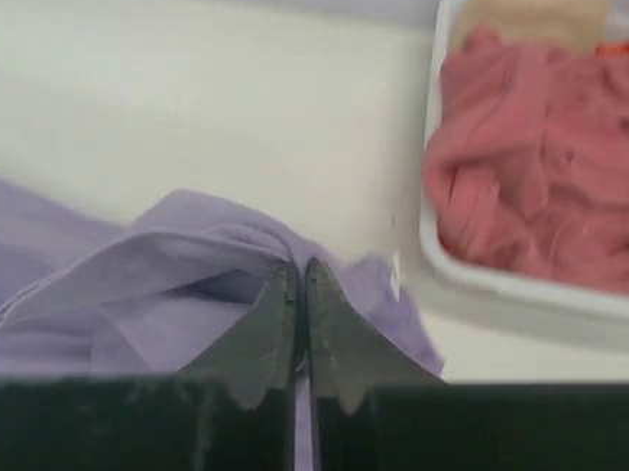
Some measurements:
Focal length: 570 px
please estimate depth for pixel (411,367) 8.1 centimetres.
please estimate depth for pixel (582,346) 52.0 centimetres.
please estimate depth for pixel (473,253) 44.8 centimetres.
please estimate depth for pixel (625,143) 49.7 centimetres.
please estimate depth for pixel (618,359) 51.7 centimetres.
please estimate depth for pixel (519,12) 59.3 centimetres.
